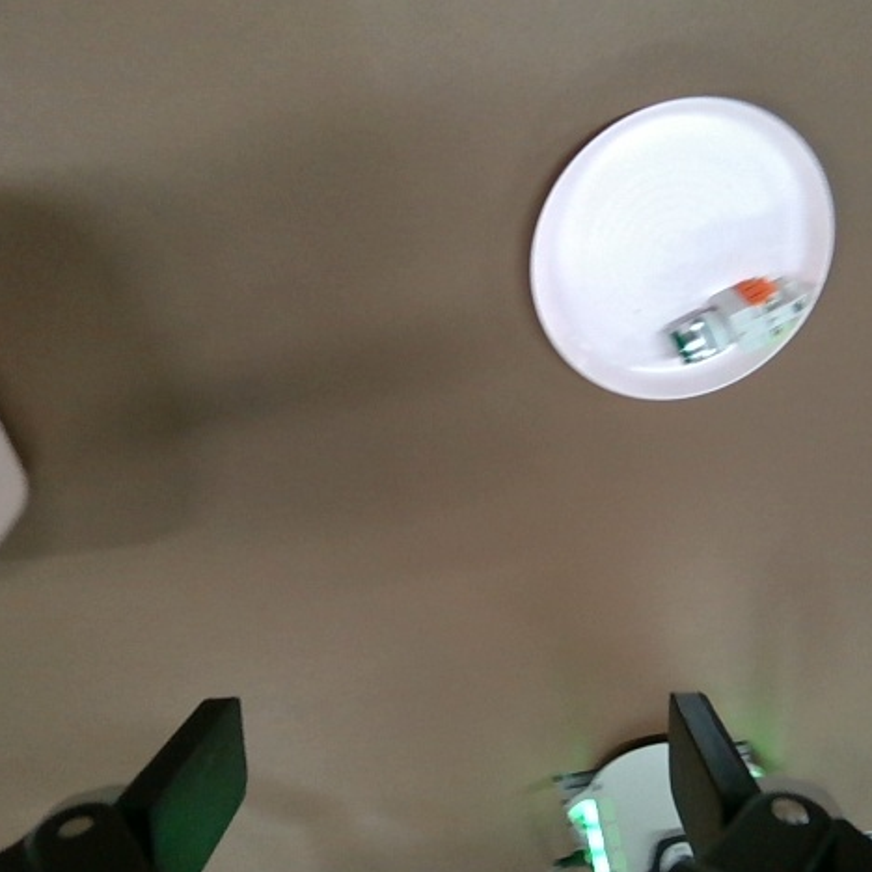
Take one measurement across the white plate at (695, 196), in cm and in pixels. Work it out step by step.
Real size ≈ 18.6 cm
Edges: (533, 247), (831, 247)
Size in the image = 831 − 533 = 298 px
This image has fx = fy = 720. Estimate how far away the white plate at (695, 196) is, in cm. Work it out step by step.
Distance from the camera = focal length × real size / size in the image = 720 × 18.6 / 298 = 44.9 cm
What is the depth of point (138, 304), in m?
0.449
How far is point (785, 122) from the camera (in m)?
0.421
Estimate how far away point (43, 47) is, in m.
0.378
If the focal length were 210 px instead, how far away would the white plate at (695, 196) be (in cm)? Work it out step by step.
Distance from the camera = focal length × real size / size in the image = 210 × 18.6 / 298 = 13.1 cm
